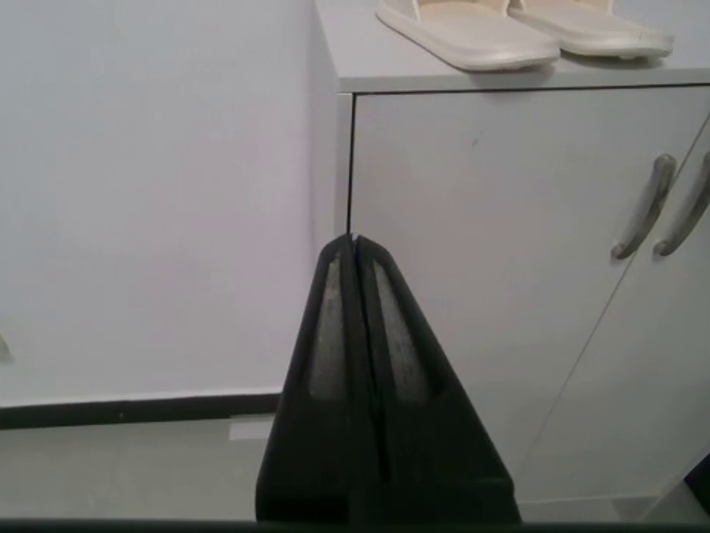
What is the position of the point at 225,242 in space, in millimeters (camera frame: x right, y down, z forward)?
(-166, -32, 602)

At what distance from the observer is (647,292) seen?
17.04 inches

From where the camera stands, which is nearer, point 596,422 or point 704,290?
point 704,290

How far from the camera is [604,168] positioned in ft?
1.13

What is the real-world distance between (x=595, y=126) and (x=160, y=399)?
0.72 meters

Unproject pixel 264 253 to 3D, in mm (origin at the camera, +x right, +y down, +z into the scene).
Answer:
(-120, -17, 621)

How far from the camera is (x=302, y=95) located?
1.647ft

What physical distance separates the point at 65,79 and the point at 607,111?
484 mm

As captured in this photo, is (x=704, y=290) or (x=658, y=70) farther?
(x=704, y=290)

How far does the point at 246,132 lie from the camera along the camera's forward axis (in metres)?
0.53

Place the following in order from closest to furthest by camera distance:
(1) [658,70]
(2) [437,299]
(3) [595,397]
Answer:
1. (1) [658,70]
2. (2) [437,299]
3. (3) [595,397]

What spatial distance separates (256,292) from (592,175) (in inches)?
17.43

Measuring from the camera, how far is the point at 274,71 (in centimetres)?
49.7

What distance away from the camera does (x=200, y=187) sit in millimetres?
556

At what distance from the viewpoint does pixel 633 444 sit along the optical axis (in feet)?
1.97

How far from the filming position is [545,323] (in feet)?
1.44

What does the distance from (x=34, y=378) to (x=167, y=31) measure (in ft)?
1.84

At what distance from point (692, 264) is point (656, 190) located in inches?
4.20

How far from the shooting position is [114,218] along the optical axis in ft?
1.84

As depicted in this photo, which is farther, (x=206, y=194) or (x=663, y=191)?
(x=206, y=194)

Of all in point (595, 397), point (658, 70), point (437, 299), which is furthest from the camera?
point (595, 397)

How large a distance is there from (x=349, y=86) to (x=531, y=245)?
7.51 inches

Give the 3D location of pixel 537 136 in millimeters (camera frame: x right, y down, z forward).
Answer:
(115, -83, 319)
